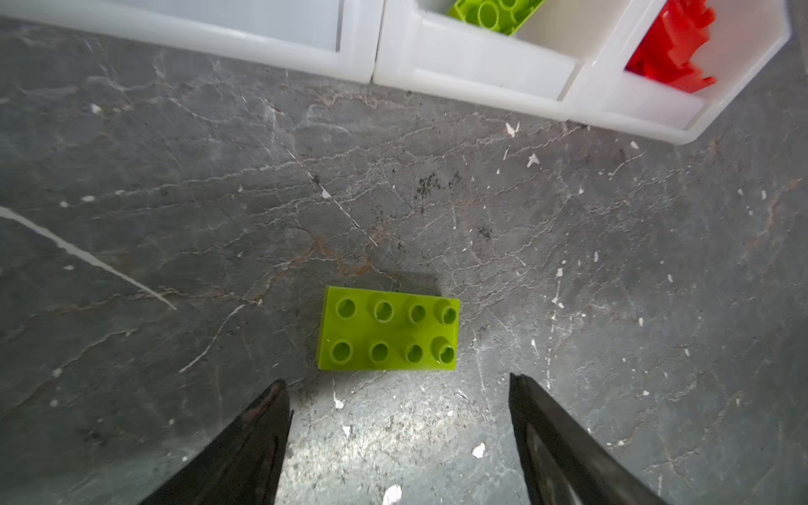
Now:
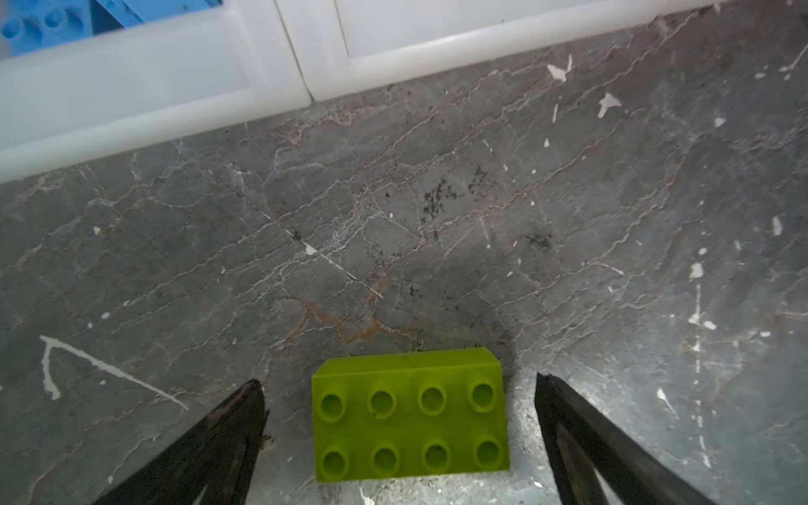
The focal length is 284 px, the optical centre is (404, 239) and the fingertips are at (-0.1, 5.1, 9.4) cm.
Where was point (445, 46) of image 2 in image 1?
[467, 86]
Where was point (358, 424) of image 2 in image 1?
[364, 324]
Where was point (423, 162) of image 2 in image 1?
[422, 156]
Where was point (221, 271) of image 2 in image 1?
[238, 189]
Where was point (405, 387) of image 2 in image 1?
[401, 303]
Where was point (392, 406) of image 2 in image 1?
[390, 314]
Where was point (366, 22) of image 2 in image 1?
[430, 49]
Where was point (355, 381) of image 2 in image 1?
[364, 294]
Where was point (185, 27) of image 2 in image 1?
out of view
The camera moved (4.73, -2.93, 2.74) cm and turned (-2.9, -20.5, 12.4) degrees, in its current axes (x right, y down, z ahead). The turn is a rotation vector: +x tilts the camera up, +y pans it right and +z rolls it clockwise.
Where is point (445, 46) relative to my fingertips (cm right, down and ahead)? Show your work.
Match in image 1: (467, 86)
Lens distortion: small
With the camera's turn undone = (467, 86) rotated by (2.9, 20.5, -12.4) degrees = (546, 20)
Disparity in x = 546 - 445 = 101 px
Pixels from centre = 546 - 404 = 142 px
Depth = (focal length * move right - pixels from centre * move ahead) / disparity = (284 * 4.73 - 142 * 2.74) / 101 = (1343.32 - 389.08) / 101 = 954.24 / 101 = 9.4 cm
Right of the camera ≈ 1.4 cm
Down from the camera ≈ -6.0 cm
From the fingertips = (right, down, depth) - fingertips = (1.4, -6.0, 9.4) - (-0.1, 5.1, 9.4) = (1.5, -11.1, 0.0) cm
Between the fingers? no
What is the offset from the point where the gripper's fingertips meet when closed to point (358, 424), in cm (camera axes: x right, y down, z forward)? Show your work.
Match in image 1: (364, 324)
Lens distortion: small
With the camera's turn undone = (364, 324) rotated by (2.9, 20.5, -12.4) degrees = (484, 306)
Disparity in x = 484 - 358 = 126 px
Pixels from centre = 484 - 404 = 80 px
Depth = (focal length * move right - pixels from centre * move ahead) / disparity = (284 * 4.73 - 80 * 2.74) / 126 = (1343.32 - 219.2) / 126 = 1124.12 / 126 = 8.9 cm
Right of the camera ≈ -1.4 cm
Down from the camera ≈ 5.4 cm
From the fingertips = (right, down, depth) - fingertips = (-1.4, 5.4, 8.9) - (-0.1, 5.1, 9.4) = (-1.3, 0.3, -0.5) cm
Between the fingers? yes
